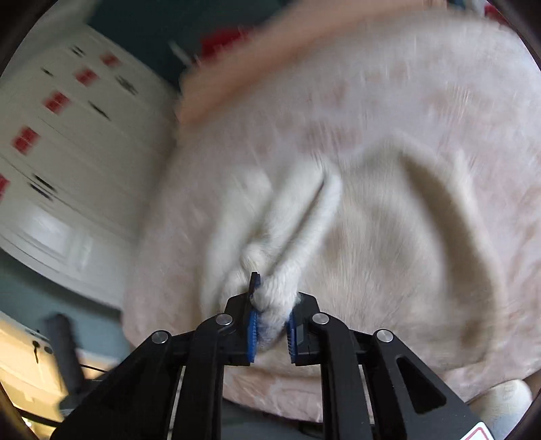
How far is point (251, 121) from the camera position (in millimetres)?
536

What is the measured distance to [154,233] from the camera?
61.6 centimetres

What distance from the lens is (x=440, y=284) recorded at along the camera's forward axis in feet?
0.464

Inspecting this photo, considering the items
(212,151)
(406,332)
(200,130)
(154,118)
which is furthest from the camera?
(154,118)

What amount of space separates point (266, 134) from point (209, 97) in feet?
2.050

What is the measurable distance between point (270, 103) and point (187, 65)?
1.550 metres

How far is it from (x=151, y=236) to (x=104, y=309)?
0.901m

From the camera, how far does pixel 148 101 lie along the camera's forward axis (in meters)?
1.443

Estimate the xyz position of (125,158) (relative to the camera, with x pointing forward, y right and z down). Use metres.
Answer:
(1.244, -1.099, -0.533)

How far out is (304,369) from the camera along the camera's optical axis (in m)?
0.181

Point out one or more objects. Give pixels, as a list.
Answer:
- cream garment (389, 237)

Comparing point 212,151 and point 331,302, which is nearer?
point 331,302

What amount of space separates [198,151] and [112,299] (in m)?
1.076

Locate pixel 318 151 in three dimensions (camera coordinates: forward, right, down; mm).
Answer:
(317, 77, -126)

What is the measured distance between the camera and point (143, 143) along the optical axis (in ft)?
4.566

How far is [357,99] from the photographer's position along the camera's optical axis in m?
0.315

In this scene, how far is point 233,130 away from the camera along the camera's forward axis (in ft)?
1.916

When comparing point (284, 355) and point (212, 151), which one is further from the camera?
point (212, 151)
